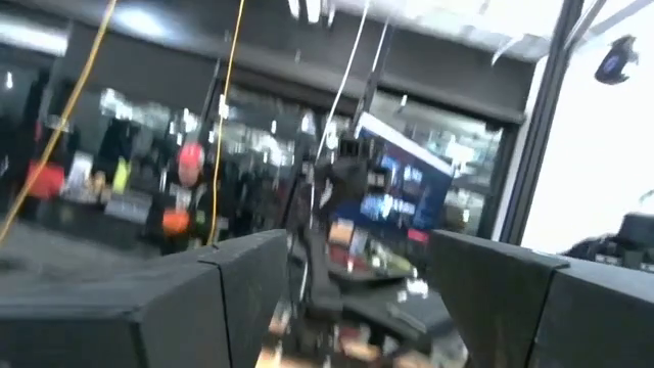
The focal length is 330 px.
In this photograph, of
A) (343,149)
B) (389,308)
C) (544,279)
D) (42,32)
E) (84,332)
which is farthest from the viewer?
(42,32)

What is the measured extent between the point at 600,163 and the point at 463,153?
2.982ft

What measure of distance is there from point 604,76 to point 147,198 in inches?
137.57

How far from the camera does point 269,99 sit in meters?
2.759

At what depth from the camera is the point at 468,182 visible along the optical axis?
110.41 inches

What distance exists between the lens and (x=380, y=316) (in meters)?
0.942

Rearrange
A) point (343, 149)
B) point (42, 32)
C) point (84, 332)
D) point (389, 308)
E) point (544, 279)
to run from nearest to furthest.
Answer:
point (84, 332)
point (544, 279)
point (343, 149)
point (389, 308)
point (42, 32)

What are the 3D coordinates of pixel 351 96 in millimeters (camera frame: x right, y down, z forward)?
(173, -745, 2708)

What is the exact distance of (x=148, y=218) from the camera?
2.763 meters

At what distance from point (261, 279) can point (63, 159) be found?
3.378 meters

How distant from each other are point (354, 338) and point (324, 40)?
2.402 m

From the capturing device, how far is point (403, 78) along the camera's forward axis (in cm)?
265.6

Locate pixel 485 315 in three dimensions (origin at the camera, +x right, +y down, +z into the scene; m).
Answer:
(0.037, 0.031, 0.079)

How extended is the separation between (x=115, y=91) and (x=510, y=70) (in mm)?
3208

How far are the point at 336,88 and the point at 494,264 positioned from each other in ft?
9.031

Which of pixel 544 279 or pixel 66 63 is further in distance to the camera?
pixel 66 63

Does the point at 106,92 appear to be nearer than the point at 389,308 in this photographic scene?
No

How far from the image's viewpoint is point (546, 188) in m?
2.511

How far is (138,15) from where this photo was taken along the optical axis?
8.521 ft

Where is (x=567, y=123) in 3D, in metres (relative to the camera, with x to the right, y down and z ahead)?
(1.766, -0.479, 2.434)

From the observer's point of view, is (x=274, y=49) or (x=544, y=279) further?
(x=274, y=49)

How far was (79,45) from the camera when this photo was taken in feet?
8.455

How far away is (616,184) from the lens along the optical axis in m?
2.083
